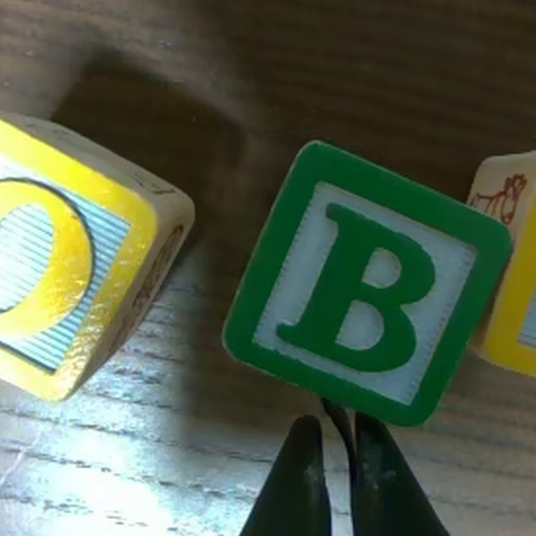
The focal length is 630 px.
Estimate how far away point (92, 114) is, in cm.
10.8
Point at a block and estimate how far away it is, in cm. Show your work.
Location: (379, 260)
Opposite edges: (320, 393), (412, 182)
Size in pixels = sqrt((412 - 320)**2 + (393 - 182)**2) = 230 px
Actual size ~ 2.9 cm
Depth = focal length * actual size / size in pixels = 630 * 2.9 / 230 = 7.9 cm
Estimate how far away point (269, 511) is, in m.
0.07
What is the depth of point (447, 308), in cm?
8.1
